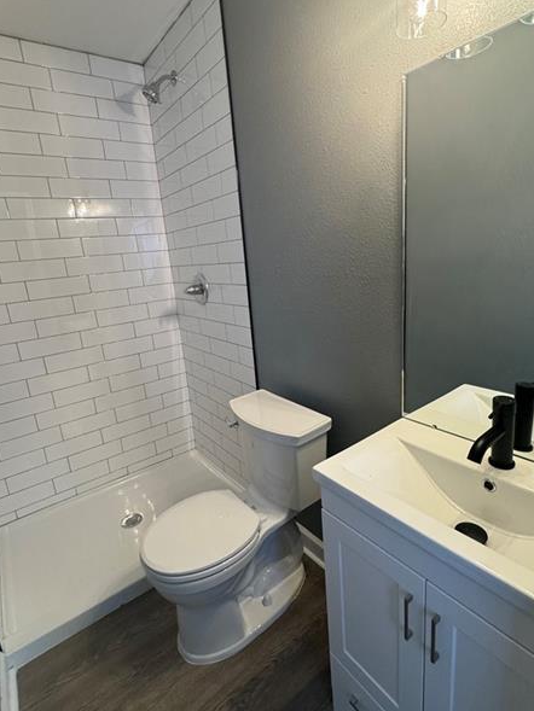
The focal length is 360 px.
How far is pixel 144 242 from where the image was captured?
83.6 inches

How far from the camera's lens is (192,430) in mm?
2512

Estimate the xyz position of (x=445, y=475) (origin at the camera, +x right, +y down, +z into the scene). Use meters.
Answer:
(0.43, 0.28, 0.88)

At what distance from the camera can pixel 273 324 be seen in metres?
1.55

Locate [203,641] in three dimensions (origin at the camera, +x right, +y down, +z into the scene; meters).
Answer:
(-0.22, 1.01, 1.31)

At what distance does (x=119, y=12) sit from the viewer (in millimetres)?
1508

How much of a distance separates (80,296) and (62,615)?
1.47 meters

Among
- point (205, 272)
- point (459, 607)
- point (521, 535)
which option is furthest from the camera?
point (205, 272)

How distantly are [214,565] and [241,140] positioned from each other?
1.57 meters

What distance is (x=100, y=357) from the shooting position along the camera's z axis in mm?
2093

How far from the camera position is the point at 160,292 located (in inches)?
87.7

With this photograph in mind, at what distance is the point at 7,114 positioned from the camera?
1649 mm

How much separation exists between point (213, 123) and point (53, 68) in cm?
90

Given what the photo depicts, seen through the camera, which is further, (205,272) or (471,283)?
(205,272)

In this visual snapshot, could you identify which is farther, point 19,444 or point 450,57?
point 19,444

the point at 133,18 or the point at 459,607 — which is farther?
the point at 133,18

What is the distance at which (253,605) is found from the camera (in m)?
1.44

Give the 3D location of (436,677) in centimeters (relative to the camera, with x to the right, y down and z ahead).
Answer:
(33, 62, 72)

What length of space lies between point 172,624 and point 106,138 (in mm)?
2341

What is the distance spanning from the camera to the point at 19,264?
1.80 m

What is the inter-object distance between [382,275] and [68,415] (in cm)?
185

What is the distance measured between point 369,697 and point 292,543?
0.64 metres

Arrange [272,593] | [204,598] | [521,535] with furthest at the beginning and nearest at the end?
[272,593], [204,598], [521,535]
